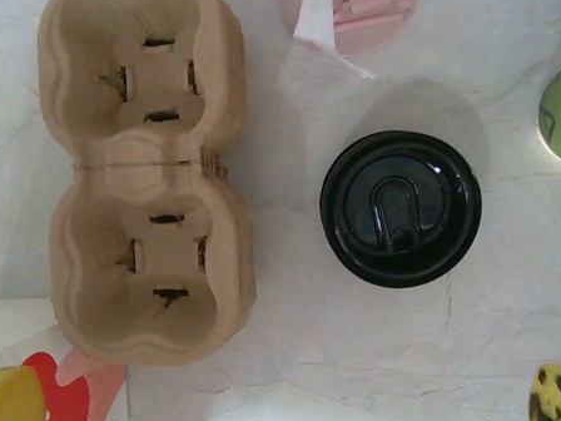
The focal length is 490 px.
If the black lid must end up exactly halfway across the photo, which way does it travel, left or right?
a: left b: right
a: left
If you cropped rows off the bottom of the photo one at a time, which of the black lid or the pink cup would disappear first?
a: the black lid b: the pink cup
a: the black lid
